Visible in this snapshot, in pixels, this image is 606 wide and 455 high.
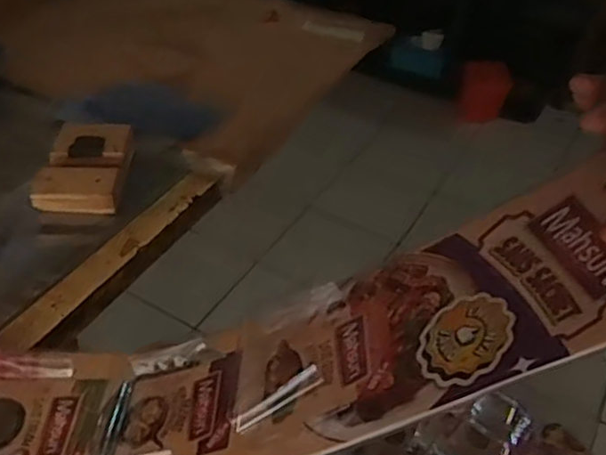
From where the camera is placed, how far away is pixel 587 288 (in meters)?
0.331

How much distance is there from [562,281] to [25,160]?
586mm

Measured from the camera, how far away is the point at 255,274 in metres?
1.967

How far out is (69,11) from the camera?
1.108 m

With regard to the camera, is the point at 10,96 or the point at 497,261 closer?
the point at 497,261

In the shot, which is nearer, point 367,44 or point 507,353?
point 507,353

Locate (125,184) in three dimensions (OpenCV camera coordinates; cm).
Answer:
(-18.3, -4.4, 67.2)

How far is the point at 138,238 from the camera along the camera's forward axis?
2.083ft

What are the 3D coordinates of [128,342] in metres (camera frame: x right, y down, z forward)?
(-0.446, 0.292, 1.697)

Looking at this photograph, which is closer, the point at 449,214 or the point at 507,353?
the point at 507,353

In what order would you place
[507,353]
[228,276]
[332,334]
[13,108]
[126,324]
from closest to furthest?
[507,353]
[332,334]
[13,108]
[126,324]
[228,276]

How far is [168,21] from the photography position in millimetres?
1025

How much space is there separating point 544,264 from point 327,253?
174.9 centimetres

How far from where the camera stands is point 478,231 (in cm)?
41.1

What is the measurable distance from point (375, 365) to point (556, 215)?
12.7cm

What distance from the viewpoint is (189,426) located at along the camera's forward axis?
42.9 centimetres

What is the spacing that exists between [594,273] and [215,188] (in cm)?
45.9

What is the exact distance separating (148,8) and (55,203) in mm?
563

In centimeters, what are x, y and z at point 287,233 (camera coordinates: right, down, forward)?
(-4.9, 1.8, 205.0)

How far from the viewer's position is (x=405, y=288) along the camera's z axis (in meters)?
0.411

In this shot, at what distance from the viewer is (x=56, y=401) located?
0.475m

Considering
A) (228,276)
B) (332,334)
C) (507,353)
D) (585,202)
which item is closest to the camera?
(507,353)

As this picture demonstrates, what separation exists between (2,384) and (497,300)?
353 millimetres
